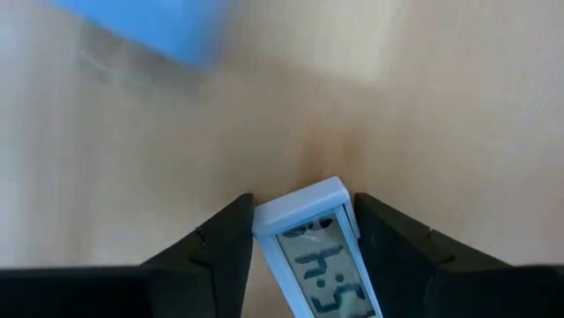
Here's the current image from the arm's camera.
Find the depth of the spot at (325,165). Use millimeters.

Approximately 108 millimeters

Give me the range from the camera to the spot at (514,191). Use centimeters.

Approximately 11.4 centimeters

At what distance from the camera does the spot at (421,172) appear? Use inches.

Approximately 4.4 inches

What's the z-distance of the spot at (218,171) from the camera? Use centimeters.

Approximately 10.8 centimeters

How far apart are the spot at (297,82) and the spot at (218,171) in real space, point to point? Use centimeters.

Approximately 4.4 centimeters

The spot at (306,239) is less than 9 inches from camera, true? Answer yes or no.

Yes

